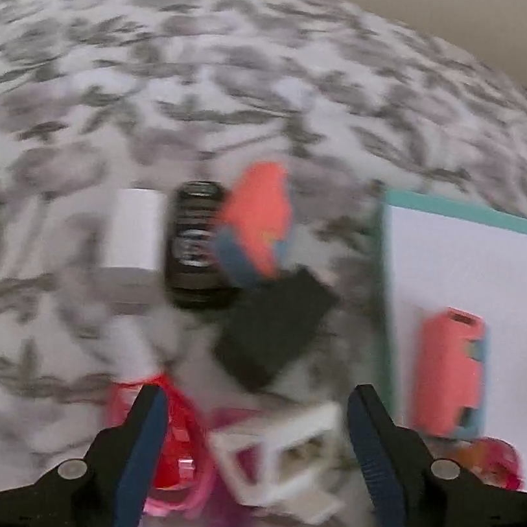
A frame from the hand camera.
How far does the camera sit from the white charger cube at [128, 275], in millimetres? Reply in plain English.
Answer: The camera sees the white charger cube at [128, 275] at a depth of 167 millimetres.
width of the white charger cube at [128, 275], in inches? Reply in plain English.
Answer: The physical width of the white charger cube at [128, 275] comes out to 1.1 inches.
